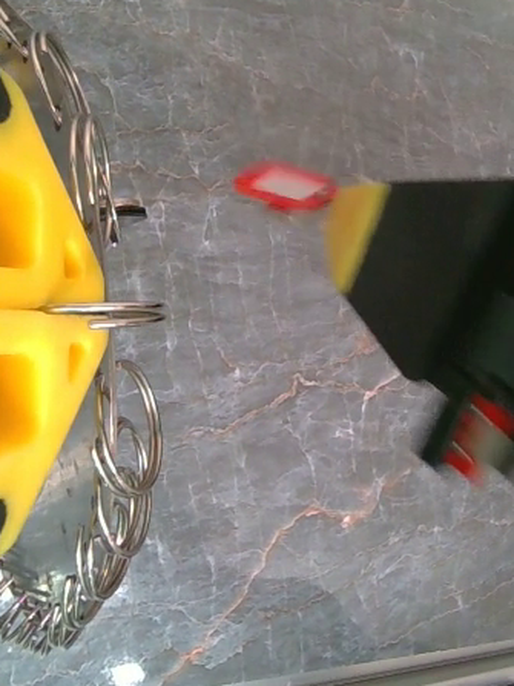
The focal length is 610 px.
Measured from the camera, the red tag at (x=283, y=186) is 224 millimetres away.
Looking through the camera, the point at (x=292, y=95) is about 281 millimetres away.
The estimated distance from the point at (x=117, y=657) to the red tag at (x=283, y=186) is 199 millimetres.
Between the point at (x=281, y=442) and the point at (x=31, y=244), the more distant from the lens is the point at (x=281, y=442).
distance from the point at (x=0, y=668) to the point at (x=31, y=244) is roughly 213 millimetres
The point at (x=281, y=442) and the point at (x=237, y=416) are 29 millimetres apart.
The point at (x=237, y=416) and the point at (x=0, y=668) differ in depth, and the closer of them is the point at (x=0, y=668).
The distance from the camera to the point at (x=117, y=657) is 255 millimetres.
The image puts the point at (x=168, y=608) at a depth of 266 millimetres.
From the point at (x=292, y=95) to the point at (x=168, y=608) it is 237 millimetres.
